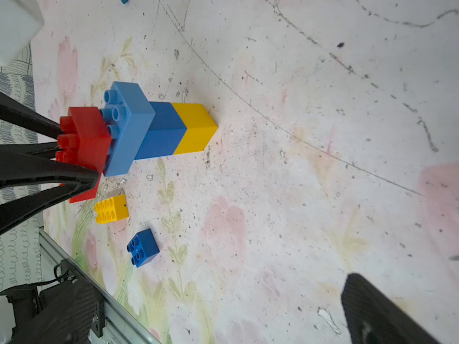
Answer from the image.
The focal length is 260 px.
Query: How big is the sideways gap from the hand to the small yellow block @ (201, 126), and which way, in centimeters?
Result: left by 1.4 cm
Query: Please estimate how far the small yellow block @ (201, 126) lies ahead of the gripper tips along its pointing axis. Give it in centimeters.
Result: 15.1 cm
